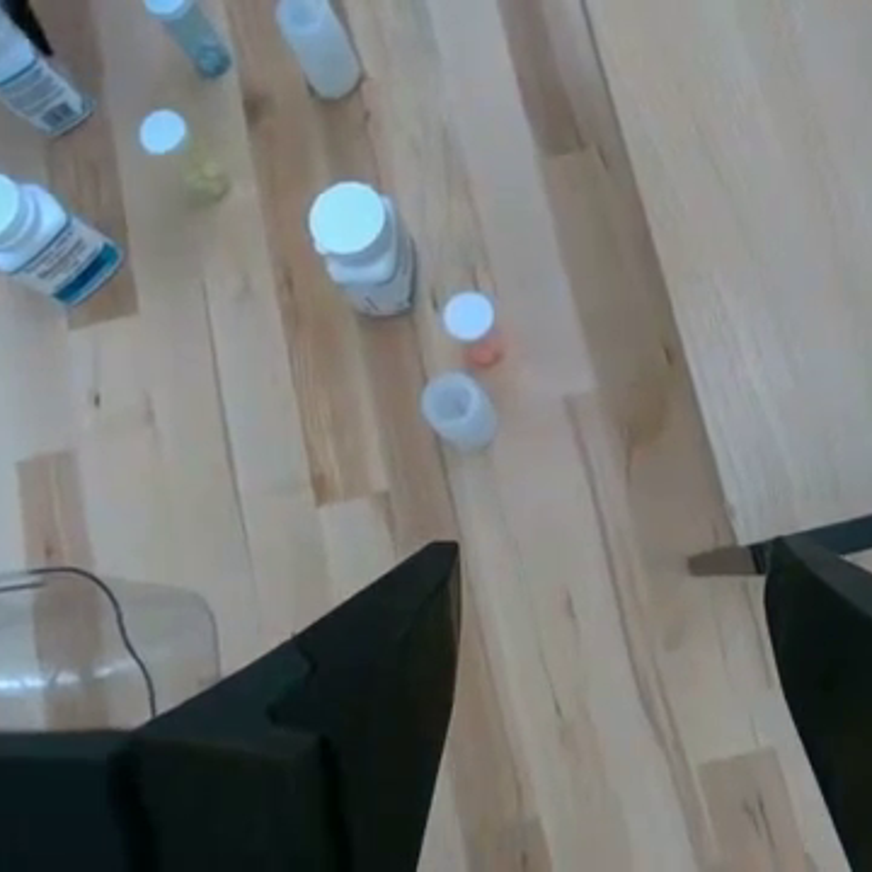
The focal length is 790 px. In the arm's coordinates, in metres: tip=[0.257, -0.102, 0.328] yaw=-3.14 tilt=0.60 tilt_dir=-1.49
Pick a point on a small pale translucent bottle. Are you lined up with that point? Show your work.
Small pale translucent bottle: pixel (170, 144)
Going straight down, the gripper lands at: (592, 616)
Error right in the image ≈ -0.233 m
Error up in the image ≈ 0.253 m
Image right, in the arm's axes = (cos(yaw), sin(yaw)) = (cos(-3.14), sin(-3.14)) = (-1.000, -0.002)
Image up, in the arm's axes = (-sin(yaw), cos(yaw)) = (0.002, -1.000)
Move = error right × image right + error up × image up = -0.233 × (-1.000, -0.002) + 0.253 × (0.002, -1.000) = (0.234, -0.253) m
Target = tip + move = (0.257, -0.102) + (0.234, -0.253) = (0.491, -0.355) m
Length of the move = √(0.234² + (-0.253)²) = 0.345 m
Lined up (within 0.02 m)? 0.345 ≥ 0.02, so no
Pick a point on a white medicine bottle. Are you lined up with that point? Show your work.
White medicine bottle: pixel (364, 243)
Going straight down, the gripper lands at: (592, 616)
Error right in the image ≈ -0.114 m
Error up in the image ≈ 0.180 m
Image right, in the arm's axes = (cos(yaw), sin(yaw)) = (cos(-3.14), sin(-3.14)) = (-1.000, -0.002)
Image up, in the arm's axes = (-sin(yaw), cos(yaw)) = (0.002, -1.000)
Move = error right × image right + error up × image up = -0.114 × (-1.000, -0.002) + 0.180 × (0.002, -1.000) = (0.114, -0.180) m
Target = tip + move = (0.257, -0.102) + (0.114, -0.180) = (0.371, -0.282) m
Length of the move = √(0.114² + (-0.180)²) = 0.213 m
Lined up (within 0.02 m)? 0.213 ≥ 0.02, so no
